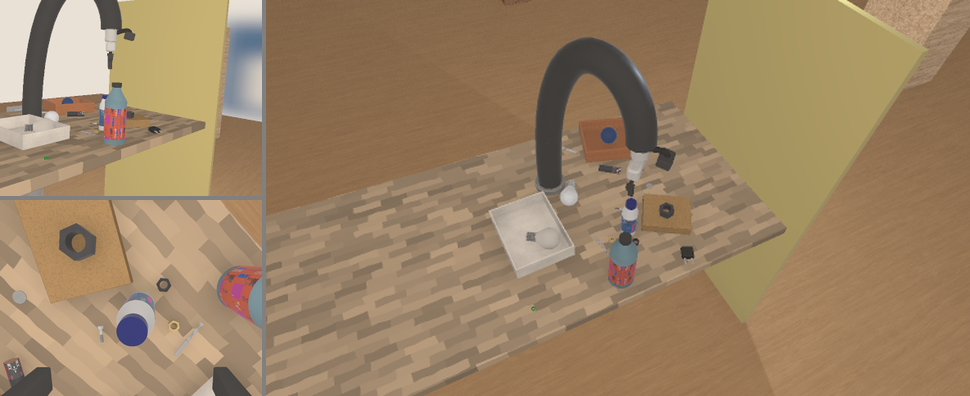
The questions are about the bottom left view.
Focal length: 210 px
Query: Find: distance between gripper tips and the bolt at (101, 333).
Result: 228mm
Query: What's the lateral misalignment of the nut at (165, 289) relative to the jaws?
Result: right 29mm
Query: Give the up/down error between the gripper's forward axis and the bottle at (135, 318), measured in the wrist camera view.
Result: up 6mm
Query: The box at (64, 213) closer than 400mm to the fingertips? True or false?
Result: true
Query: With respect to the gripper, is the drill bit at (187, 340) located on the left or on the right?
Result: right
